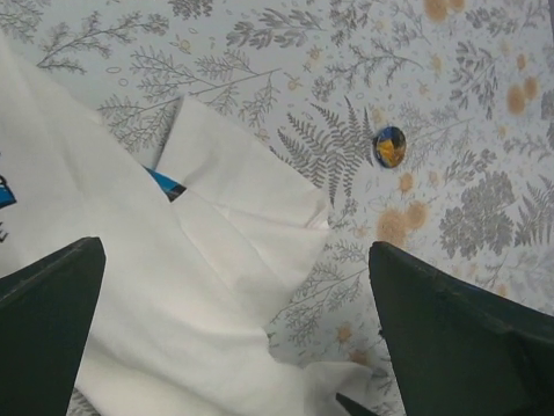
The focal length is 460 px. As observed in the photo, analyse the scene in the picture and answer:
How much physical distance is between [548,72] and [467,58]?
0.590 feet

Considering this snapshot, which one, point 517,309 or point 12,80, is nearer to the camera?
point 517,309

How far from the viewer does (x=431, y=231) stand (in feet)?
1.730

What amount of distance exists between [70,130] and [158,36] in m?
0.113

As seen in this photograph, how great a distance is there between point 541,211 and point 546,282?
3.89 inches

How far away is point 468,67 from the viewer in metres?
0.560

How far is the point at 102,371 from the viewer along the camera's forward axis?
29.3cm

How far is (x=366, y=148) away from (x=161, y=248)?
247mm

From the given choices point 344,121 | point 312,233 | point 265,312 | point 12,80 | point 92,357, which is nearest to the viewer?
point 12,80

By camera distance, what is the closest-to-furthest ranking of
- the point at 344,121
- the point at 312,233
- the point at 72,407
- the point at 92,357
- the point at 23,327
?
the point at 23,327
the point at 92,357
the point at 72,407
the point at 312,233
the point at 344,121

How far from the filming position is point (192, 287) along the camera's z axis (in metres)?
0.329

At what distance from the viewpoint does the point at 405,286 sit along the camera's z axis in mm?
122

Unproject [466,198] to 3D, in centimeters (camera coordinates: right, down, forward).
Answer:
(22.5, -1.1, 56.1)

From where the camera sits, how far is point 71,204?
279 mm

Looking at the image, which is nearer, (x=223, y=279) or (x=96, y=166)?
(x=96, y=166)

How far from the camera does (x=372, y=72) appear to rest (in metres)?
0.474

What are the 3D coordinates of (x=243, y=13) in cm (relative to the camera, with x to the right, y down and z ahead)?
(-2.9, -17.0, 38.9)

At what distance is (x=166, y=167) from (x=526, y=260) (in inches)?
20.33

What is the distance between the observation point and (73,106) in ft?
0.950

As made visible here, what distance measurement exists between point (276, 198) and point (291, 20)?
0.546ft

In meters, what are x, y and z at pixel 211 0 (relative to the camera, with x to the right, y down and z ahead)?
(-0.055, -0.174, 0.372)

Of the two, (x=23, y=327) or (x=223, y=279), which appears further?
(x=223, y=279)

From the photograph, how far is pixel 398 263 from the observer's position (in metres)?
0.127
